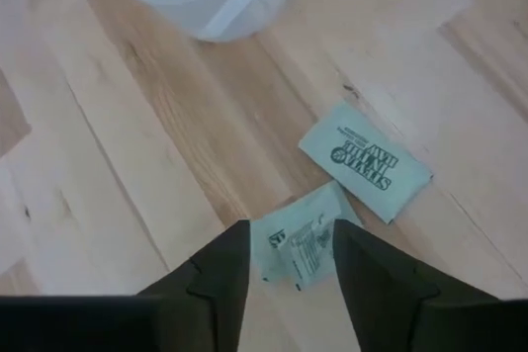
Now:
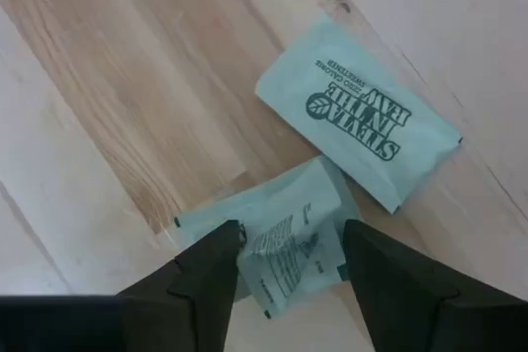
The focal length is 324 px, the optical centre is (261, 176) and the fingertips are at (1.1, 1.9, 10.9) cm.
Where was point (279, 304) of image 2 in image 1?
[306, 279]
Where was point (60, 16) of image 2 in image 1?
[178, 99]
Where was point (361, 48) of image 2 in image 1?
[365, 120]
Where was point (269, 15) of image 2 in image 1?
[308, 100]
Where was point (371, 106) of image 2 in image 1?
[372, 155]
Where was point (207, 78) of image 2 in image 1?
[268, 137]
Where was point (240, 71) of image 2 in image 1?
[290, 133]
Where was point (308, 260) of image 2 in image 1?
[324, 249]
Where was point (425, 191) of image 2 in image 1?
[410, 210]
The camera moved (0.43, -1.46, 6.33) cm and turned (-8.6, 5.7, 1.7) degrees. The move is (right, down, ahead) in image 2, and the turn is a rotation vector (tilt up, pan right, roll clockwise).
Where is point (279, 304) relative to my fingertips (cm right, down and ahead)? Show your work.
In image 1: (306, 279)
Lens distortion: small
Without the rotation = (306, 279) rotated by (8.6, -5.7, -1.7) degrees = (275, 226)
Parallax in y = 226 − 304 = -78 px
Pixels from centre = 226 − 176 = 50 px
Depth = (focal length × move down − pixels from centre × move ahead) / parallax = (324 × (-1.46) − 50 × 6.33) / (-78) = (-473.04 − 316.5) / (-78) = -789.54 / (-78) = 10.1 cm
Right of the camera = (x − centre x) × depth / focal length = (279 − 261) × 10.1 / 324 = 0.6 cm
Down from the camera = (y − centre y) × depth / focal length = (304 − 176) × 10.1 / 324 = 4.0 cm
From the fingertips = (right, down, depth) − fingertips = (0.6, 4.0, 10.1) − (1.1, 1.9, 10.9) = (-0.5, 2.1, -0.8) cm
Between the fingers? maybe
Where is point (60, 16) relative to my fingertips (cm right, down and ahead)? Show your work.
In image 1: (178, 99)
Lens distortion: small
Without the rotation = (178, 99) rotated by (8.6, -5.7, -1.7) degrees = (134, 45)
Parallax in x = 134 − 60 = 74 px
Pixels from centre = 134 − 261 = -127 px
Depth = (focal length × move right − pixels from centre × move ahead) / parallax = (324 × 0.43 − (-127) × 6.33) / 74 = (139.32 − (-803.91)) / 74 = 943.23 / 74 = 12.7 cm
Right of the camera ≈ -8.0 cm
Down from the camera ≈ -6.4 cm
From the fingertips = (right, down, depth) − fingertips = (-8.0, -6.4, 12.7) − (1.1, 1.9, 10.9) = (-9.1, -8.3, 1.8) cm
Between the fingers? no
